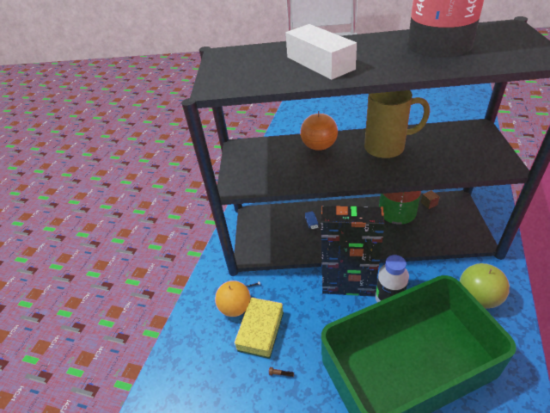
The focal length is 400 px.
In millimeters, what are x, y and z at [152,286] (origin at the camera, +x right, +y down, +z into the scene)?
(-541, 355, 1778)

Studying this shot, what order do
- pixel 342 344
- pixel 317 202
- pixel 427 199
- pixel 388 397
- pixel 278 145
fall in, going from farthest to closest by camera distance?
pixel 317 202
pixel 427 199
pixel 278 145
pixel 342 344
pixel 388 397

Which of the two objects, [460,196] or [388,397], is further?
[460,196]

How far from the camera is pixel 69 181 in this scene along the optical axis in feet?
7.91

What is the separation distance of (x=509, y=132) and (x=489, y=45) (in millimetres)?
2108

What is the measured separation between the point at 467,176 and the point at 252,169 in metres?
0.34

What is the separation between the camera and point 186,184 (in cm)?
228.3

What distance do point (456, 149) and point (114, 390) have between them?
55.21 inches

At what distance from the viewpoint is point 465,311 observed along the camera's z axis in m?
0.63

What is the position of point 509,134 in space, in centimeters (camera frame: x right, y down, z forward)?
(136.3, -41.8, 234.3)

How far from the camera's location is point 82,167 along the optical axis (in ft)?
8.21

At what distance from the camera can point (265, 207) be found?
87.3 cm

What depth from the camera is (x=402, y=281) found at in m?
0.63

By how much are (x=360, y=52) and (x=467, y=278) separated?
1.280 feet

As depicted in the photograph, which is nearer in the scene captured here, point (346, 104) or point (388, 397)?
point (388, 397)

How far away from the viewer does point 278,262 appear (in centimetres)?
75.9

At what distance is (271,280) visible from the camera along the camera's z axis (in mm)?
744

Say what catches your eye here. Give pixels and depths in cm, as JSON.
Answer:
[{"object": "mug", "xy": [391, 122], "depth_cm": 63.2}, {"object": "plug", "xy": [311, 220], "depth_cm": 81.8}, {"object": "block", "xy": [321, 51], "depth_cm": 51.9}, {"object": "bin", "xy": [415, 349], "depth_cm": 62.1}]
